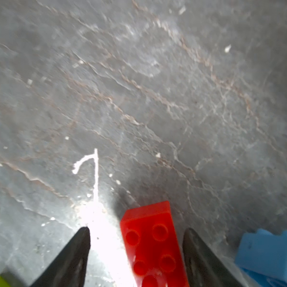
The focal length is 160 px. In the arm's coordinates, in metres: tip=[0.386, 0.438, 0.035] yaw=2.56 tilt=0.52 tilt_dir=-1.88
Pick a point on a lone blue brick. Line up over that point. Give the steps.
Lone blue brick: at (277, 256)
Spot straight below the gripper: (135, 235)
Gap right in the image ≈ 0.071 m
Gap up in the image ≈ -0.001 m
Image right, in the arm's axes = (cos(yaw), sin(yaw)) = (cos(2.56), sin(2.56)) = (-0.836, 0.549)
Image up, in the arm's axes = (-sin(yaw), cos(yaw)) = (-0.549, -0.836)
Move = gap right × image right + gap up × image up = 0.071 × (-0.836, 0.549) + (-0.001) × (-0.549, -0.836) = (-0.059, 0.040) m
Target = tip + move = (0.386, 0.438) + (-0.059, 0.040) = (0.327, 0.478) m
Length of the move = √((-0.059)² + 0.040²) = 0.071 m
Lined up before the move (within 0.02 m)? 0.071 ≥ 0.02, so no
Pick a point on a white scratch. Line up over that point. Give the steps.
White scratch: at (94, 169)
Spot straight below the gripper: (135, 235)
Gap right in the image ≈ -0.034 m
Gap up in the image ≈ 0.034 m
Image right, in the arm's axes = (cos(yaw), sin(yaw)) = (cos(2.56), sin(2.56)) = (-0.836, 0.549)
Image up, in the arm's axes = (-sin(yaw), cos(yaw)) = (-0.549, -0.836)
Move = gap right × image right + gap up × image up = -0.034 × (-0.836, 0.549) + 0.034 × (-0.549, -0.836) = (0.010, -0.047) m
Target = tip + move = (0.386, 0.438) + (0.010, -0.047) = (0.396, 0.391) m
Length of the move = √(0.010² + (-0.047)²) = 0.048 m
Lined up before the move (within 0.02 m)? 0.048 ≥ 0.02, so no
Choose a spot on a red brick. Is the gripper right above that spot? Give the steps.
Red brick: at (150, 243)
Spot straight below the gripper: (135, 235)
Gap right in the image ≈ 0.009 m
Gap up in the image ≈ -0.003 m
Image right, in the arm's axes = (cos(yaw), sin(yaw)) = (cos(2.56), sin(2.56)) = (-0.836, 0.549)
Image up, in the arm's axes = (-sin(yaw), cos(yaw)) = (-0.549, -0.836)
Move = gap right × image right + gap up × image up = 0.009 × (-0.836, 0.549) + (-0.003) × (-0.549, -0.836) = (-0.006, 0.007) m
Target = tip + move = (0.386, 0.438) + (-0.006, 0.007) = (0.380, 0.445) m
Length of the move = √((-0.006)² + 0.007²) = 0.009 m
Lined up (within 0.02 m)? 0.009 < 0.02, so yes
